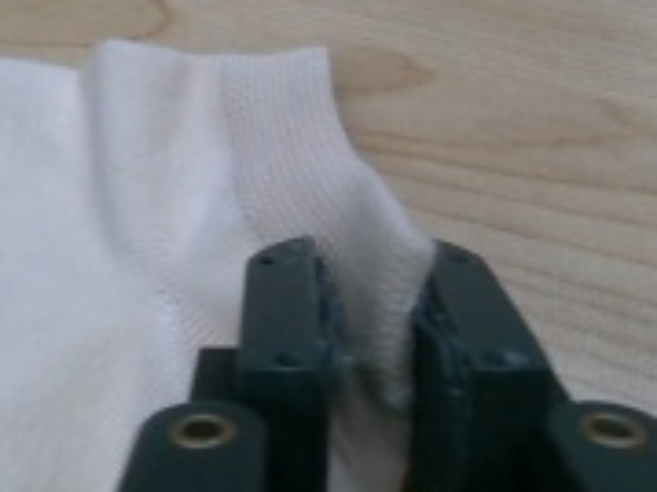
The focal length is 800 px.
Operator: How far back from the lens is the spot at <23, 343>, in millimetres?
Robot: 102 mm
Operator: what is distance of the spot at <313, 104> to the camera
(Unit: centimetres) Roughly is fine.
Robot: 11 cm
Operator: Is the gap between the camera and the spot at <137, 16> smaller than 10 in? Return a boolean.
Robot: true
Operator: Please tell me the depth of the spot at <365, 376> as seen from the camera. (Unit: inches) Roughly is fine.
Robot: 4 in
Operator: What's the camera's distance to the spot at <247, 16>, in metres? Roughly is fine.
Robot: 0.15 m
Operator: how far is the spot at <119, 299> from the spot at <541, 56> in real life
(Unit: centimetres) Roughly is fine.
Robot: 8 cm
